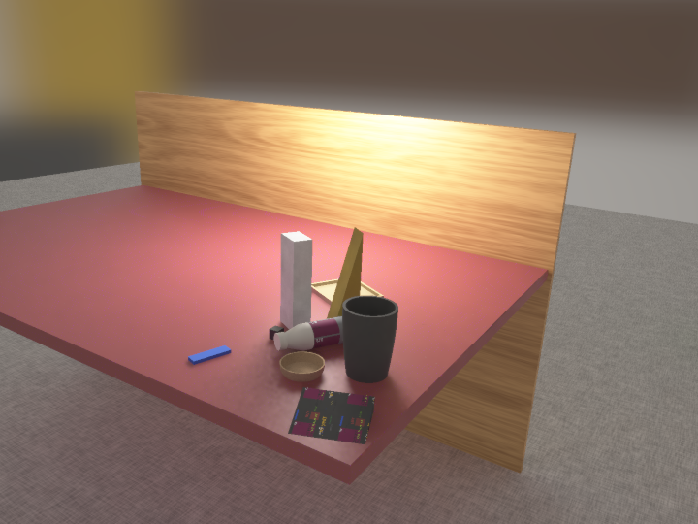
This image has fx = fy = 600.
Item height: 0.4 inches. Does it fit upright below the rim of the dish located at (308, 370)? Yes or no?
yes
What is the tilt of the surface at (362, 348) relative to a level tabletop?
85°
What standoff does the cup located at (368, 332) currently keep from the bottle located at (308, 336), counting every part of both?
2.2 inches
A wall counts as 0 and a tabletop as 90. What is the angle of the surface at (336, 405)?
74°
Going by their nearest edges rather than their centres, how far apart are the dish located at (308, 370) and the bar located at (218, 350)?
4.0 inches
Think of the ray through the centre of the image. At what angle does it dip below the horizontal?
19°
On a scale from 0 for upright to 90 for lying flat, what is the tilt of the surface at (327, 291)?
84°
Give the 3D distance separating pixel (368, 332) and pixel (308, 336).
5.9 inches
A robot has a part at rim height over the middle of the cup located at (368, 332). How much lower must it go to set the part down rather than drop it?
4.5 inches
